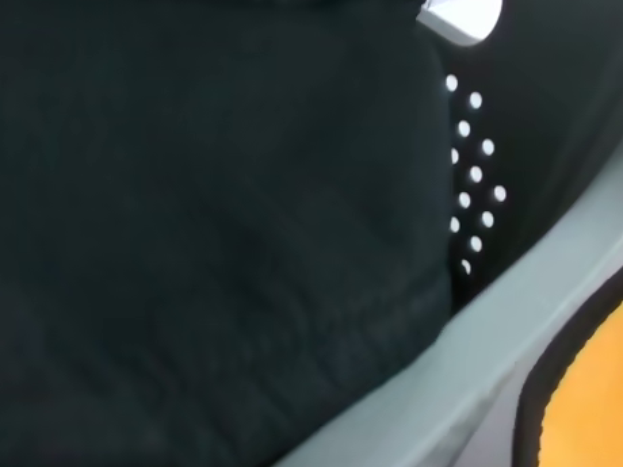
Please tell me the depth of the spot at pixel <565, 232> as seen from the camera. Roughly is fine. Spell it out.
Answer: one hundred twenty-three millimetres
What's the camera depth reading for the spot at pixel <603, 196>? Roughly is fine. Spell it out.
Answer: one hundred twenty-eight millimetres
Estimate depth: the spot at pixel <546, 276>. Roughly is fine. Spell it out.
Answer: one hundred sixteen millimetres
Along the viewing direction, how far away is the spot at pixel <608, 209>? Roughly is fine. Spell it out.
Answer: one hundred twenty-seven millimetres
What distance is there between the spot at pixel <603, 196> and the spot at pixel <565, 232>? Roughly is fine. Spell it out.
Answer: ten millimetres
